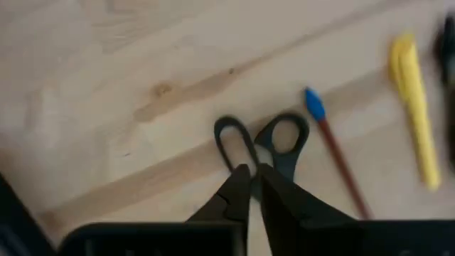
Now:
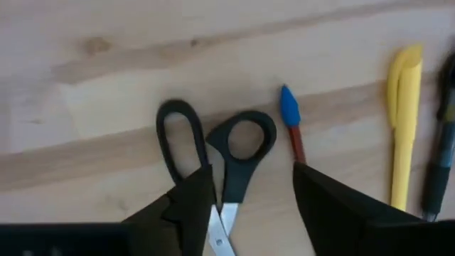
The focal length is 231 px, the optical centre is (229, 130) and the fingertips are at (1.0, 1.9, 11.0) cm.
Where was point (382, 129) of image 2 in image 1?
[396, 104]
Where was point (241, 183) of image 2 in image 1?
[288, 171]
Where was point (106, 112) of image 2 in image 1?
[176, 136]
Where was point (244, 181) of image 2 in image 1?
[291, 169]
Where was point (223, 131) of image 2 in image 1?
[268, 132]
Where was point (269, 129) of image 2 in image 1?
[302, 125]
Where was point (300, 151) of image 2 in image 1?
[331, 137]
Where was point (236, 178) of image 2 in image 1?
[283, 167]
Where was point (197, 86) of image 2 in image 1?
[240, 102]
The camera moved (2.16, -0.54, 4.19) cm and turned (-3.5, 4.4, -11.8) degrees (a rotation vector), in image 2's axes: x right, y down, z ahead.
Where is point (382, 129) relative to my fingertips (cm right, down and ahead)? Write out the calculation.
In image 1: (396, 104)
Lens distortion: small
Corrected for the turn = (396, 104) rotated by (3.5, -4.4, 11.8) degrees = (374, 123)
Parallax in x = 374 - 382 = -8 px, too small to triangulate
Estimated depth ≈ 17.8 cm
Right of the camera = (x - centre x) * depth / focal length = (382 - 229) * 17.8 / 231 = 11.8 cm
Down from the camera = (y - centre y) * depth / focal length = (129 - 130) * 17.8 / 231 = -0.1 cm
From the fingertips = (right, down, depth) - fingertips = (11.8, -0.1, 17.8) - (1.0, 1.9, 11.0) = (10.8, -2.0, 6.8) cm
If I closed now, would that point be between the fingertips? no
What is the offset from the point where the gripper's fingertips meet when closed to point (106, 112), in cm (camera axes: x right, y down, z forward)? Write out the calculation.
In image 1: (176, 136)
Lens distortion: small
Corrected for the turn = (176, 136) rotated by (3.5, -4.4, 11.8) degrees = (158, 109)
Parallax in x = 158 - 106 = 52 px
Pixels from centre = 158 - 229 = -71 px
Depth = (focal length * move right - pixels from centre * move ahead) / parallax = (231 * 2.16 - (-71) * 4.19) / 52 = (498.96 - (-297.49)) / 52 = 796.45 / 52 = 15.3 cm
Right of the camera = (x - centre x) * depth / focal length = (106 - 229) * 15.3 / 231 = -8.1 cm
Down from the camera = (y - centre y) * depth / focal length = (112 - 130) * 15.3 / 231 = -1.2 cm
From the fingertips = (right, down, depth) - fingertips = (-8.1, -1.2, 15.3) - (1.0, 1.9, 11.0) = (-9.1, -3.1, 4.3) cm
If I closed now, would that point be between the fingertips? no
